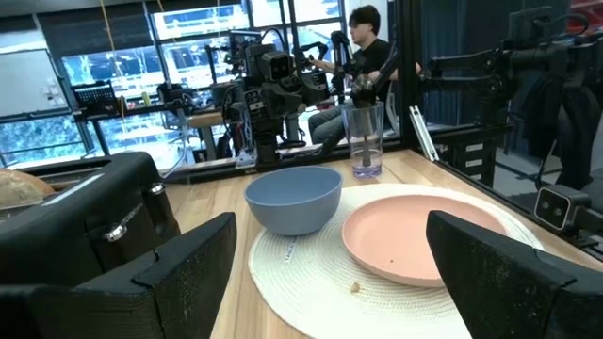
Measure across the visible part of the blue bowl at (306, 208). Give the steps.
True span ~ 12.8 cm
Opposite edges: (250, 207), (340, 196)
Apparent span = sqrt((340 - 250)**2 + (207 - 196)**2) = 91 px
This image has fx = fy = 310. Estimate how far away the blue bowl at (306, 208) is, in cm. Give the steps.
Depth = focal length * true span / apparent span = 310 * 12.8 / 91 = 43.6 cm
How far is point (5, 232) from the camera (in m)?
0.192
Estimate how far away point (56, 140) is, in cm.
357.5
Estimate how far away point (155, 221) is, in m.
0.357
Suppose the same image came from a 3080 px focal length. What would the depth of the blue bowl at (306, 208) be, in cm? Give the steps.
Depth = focal length * true span / apparent span = 3080 * 12.8 / 91 = 433.2 cm
